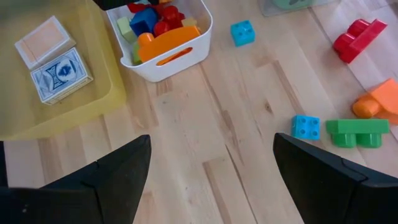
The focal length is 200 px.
- left or right from the fingertips to the green block at pixel 356,132: Right.
- the green block at pixel 356,132 forward offset from the gripper tips along the gripper's pointing direction: 0.143m.
